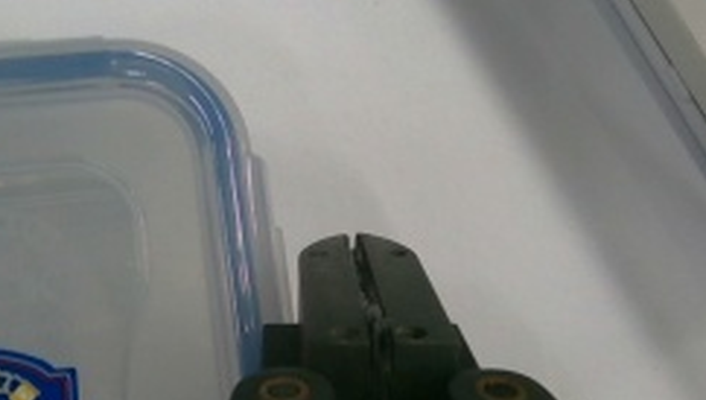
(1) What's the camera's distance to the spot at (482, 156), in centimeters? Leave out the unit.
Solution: 16.6
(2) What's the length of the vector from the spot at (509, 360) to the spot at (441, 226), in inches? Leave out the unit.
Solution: 1.4
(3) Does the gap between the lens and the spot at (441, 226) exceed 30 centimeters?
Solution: No.
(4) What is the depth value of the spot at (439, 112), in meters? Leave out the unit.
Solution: 0.167
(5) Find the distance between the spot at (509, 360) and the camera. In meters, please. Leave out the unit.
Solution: 0.154
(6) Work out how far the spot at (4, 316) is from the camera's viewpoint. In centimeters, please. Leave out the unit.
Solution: 12.9
